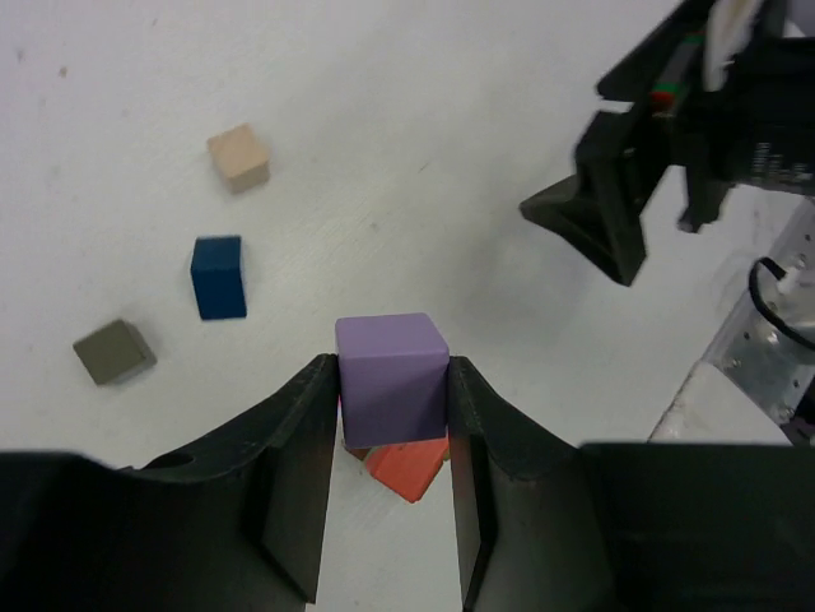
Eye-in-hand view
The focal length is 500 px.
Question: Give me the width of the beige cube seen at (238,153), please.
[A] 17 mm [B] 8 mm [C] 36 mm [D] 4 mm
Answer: C

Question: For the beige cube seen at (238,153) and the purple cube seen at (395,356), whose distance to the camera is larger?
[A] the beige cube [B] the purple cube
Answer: A

